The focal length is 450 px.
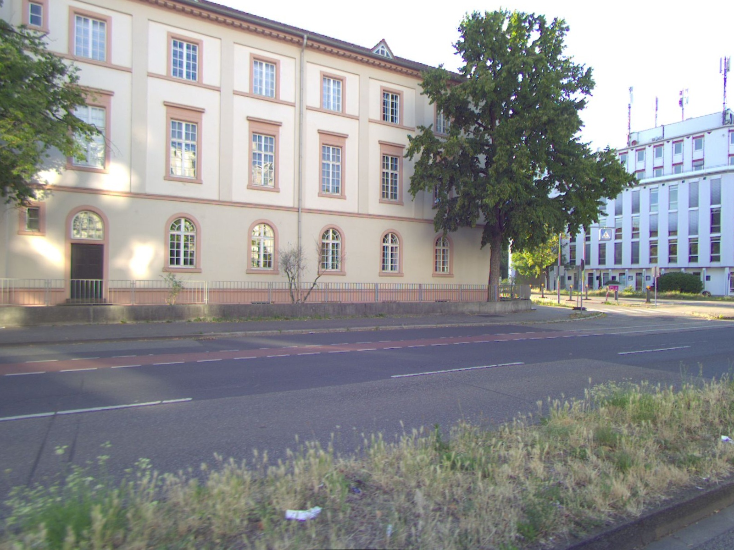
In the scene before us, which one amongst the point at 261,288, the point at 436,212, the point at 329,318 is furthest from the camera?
the point at 436,212

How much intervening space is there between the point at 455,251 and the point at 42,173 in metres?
20.3

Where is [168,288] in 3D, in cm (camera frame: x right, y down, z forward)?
(-845, 53, 1911)

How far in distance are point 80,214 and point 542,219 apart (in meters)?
19.8

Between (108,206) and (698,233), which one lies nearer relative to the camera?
(108,206)

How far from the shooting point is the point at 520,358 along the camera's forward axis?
872 centimetres

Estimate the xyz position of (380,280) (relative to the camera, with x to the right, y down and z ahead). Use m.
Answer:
(0.71, 0.28, 24.31)

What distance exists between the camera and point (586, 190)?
74.3 ft

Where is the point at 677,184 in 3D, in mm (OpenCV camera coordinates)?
(42609, -12033, 62777)

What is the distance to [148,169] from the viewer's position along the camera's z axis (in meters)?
18.8

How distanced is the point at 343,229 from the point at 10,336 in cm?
1481

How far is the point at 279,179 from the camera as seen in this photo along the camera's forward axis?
21.7 m

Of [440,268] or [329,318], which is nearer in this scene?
[329,318]

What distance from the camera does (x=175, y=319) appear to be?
1524cm

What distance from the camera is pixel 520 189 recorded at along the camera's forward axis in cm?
2426

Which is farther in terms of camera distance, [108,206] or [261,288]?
[261,288]

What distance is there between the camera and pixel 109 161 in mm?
18139

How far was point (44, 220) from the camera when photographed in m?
17.0

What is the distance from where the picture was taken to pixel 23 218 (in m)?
16.9

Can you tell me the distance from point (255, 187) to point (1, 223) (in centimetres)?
965

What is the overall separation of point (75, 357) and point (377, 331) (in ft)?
26.6

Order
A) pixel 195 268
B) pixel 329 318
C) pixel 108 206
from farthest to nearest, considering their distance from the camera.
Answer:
pixel 195 268, pixel 108 206, pixel 329 318

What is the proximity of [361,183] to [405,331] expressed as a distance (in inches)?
455
